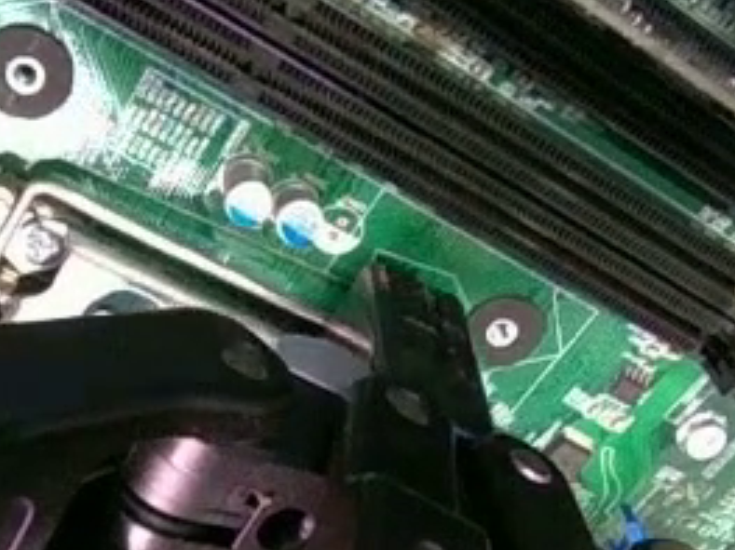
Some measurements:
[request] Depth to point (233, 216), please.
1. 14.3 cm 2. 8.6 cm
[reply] 1
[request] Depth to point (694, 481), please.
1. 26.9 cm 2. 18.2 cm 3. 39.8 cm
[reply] 2
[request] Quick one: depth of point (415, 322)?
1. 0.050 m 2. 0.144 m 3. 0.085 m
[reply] 2
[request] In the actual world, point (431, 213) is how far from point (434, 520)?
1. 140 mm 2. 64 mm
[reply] 2
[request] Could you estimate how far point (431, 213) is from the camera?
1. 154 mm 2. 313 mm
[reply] 1
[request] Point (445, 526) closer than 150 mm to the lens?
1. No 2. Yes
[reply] 2
